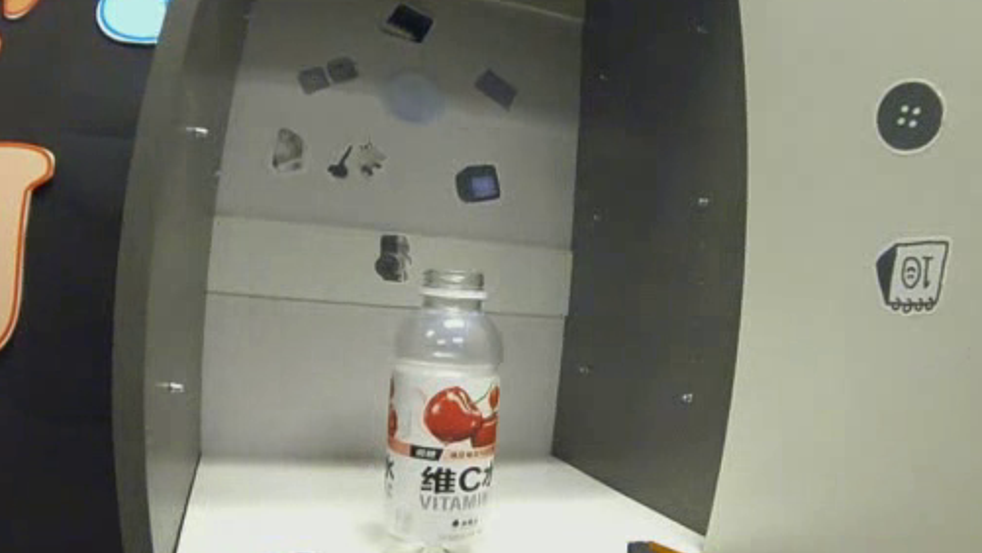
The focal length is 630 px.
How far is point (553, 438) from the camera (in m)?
0.633
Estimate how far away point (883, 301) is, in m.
0.273
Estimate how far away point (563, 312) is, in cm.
63.8
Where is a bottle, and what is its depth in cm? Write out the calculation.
Position in the image: (445, 379)
Opposite edges: (389, 416), (496, 424)
Size in the image = √((496 - 389)² + (424 - 416)²) = 107 px
True size ≈ 6.1 cm
Distance from the camera = focal length × true size / size in the image = 630 × 6.1 / 107 = 35.9 cm
